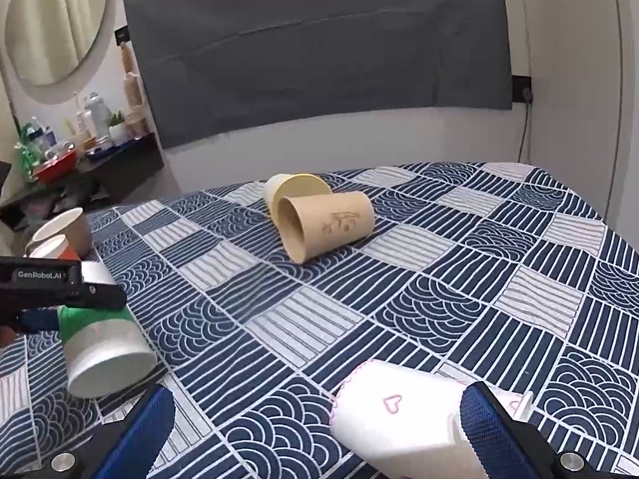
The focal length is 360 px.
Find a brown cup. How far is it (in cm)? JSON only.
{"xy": [318, 224], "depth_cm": 33.6}
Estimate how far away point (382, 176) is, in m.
0.53
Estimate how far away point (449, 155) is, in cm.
101.1
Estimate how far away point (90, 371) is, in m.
0.20
